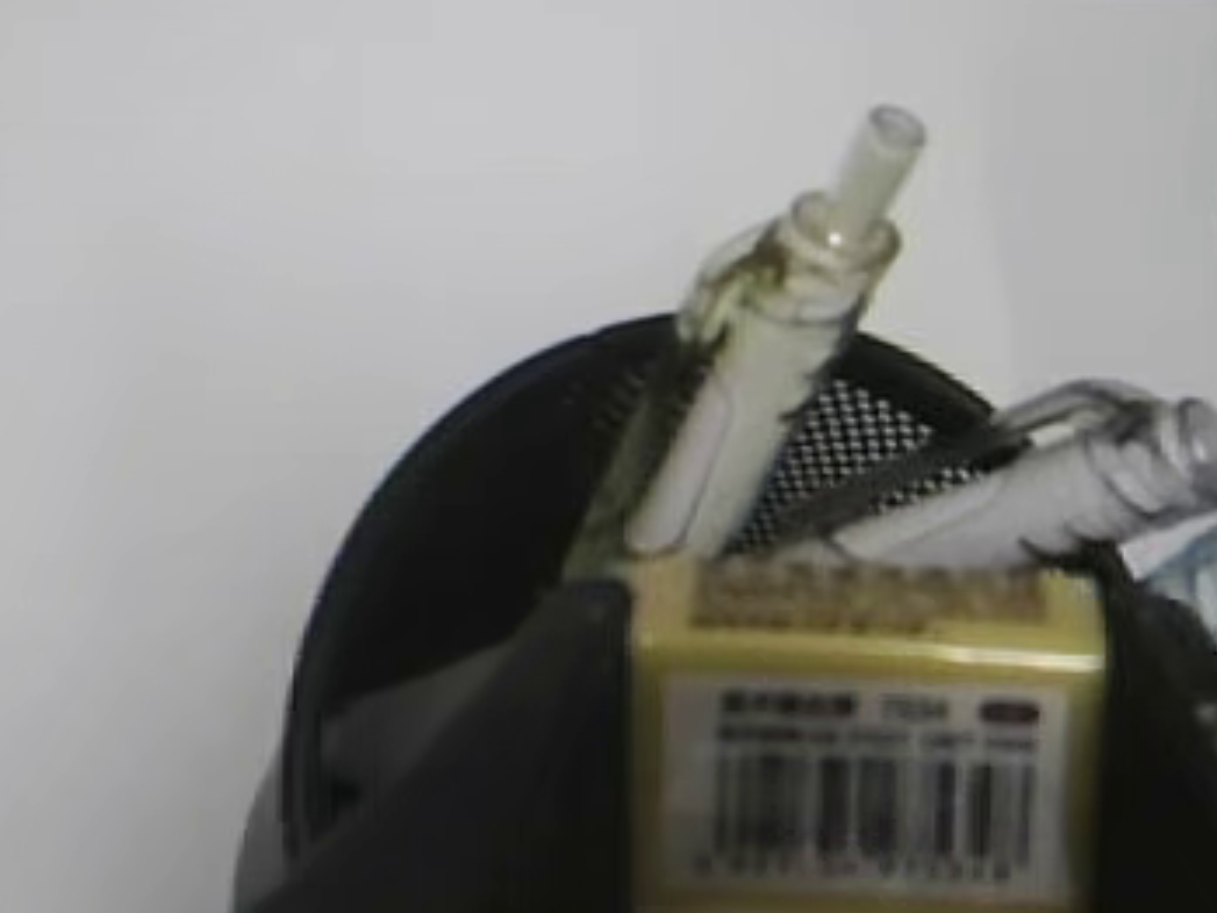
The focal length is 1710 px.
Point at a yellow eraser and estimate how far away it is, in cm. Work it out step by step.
Pixel: (866, 740)
Edges: (635, 739), (1095, 751)
Apparent span = sqrt((1095 - 635)**2 + (751 - 739)**2) = 460 px
Physical span ~ 3.0 cm
Distance = focal length * physical span / apparent span = 1710 * 3.0 / 460 = 11.2 cm
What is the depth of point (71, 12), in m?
0.259
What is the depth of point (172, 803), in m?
0.219
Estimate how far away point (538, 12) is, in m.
0.287
